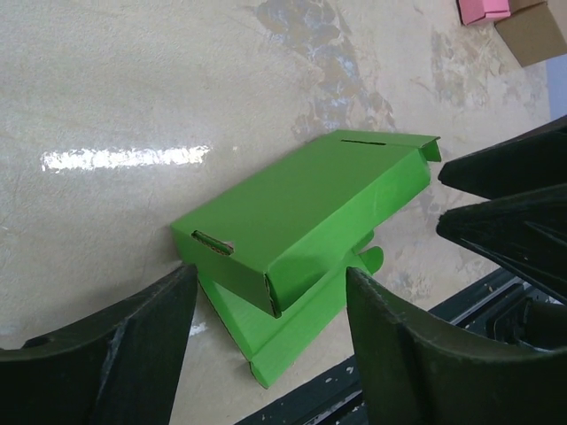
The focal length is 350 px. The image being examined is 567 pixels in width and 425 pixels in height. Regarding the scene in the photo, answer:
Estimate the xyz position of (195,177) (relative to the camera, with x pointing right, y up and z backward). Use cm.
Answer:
(-5.6, 2.3, -20.6)

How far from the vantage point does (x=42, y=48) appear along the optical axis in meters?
0.161

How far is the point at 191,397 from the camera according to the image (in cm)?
20.1

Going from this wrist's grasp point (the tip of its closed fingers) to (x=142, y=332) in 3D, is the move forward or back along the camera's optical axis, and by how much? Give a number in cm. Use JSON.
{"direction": "back", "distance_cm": 5.7}

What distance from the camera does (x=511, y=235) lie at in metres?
0.154

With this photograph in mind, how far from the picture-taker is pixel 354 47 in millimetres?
297

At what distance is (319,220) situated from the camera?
0.511ft

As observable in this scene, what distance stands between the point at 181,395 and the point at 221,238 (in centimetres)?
10.3

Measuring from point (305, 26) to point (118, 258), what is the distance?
21.3cm

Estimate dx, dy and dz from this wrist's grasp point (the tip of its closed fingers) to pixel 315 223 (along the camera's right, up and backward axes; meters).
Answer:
(0.020, 0.021, -0.007)

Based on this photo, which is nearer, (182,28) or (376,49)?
(182,28)

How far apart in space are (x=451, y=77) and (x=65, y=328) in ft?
1.445

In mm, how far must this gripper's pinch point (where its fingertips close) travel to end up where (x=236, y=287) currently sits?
20

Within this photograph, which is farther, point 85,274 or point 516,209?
point 85,274

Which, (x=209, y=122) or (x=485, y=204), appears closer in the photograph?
(x=485, y=204)

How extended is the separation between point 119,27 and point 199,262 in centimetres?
13.3

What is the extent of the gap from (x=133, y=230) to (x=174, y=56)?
0.104 metres

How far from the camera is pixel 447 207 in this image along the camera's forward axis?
15.12 inches

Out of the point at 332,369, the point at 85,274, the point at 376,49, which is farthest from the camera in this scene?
the point at 376,49

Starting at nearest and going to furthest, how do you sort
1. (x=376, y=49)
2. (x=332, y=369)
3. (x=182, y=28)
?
1. (x=182, y=28)
2. (x=332, y=369)
3. (x=376, y=49)

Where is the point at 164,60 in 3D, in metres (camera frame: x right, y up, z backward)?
(-0.072, 0.089, -0.196)

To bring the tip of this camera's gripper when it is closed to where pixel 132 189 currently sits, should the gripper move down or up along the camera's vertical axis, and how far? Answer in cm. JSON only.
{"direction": "up", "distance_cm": 3.9}

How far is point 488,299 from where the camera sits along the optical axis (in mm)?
440

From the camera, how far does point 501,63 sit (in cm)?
49.0

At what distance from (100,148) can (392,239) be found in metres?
0.249

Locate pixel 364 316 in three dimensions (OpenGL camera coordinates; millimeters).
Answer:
(25, -33, -113)

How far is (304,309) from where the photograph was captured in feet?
0.822
